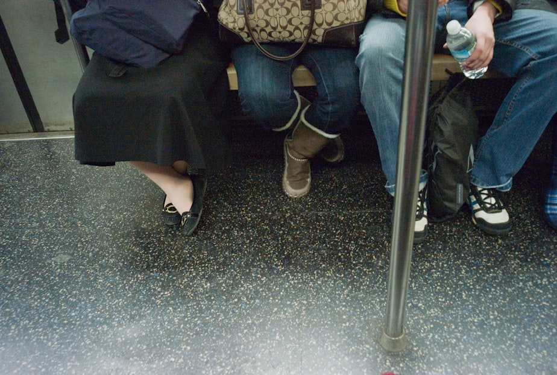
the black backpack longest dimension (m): 0.48
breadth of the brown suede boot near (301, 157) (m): 0.10
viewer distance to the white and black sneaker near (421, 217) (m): 1.85
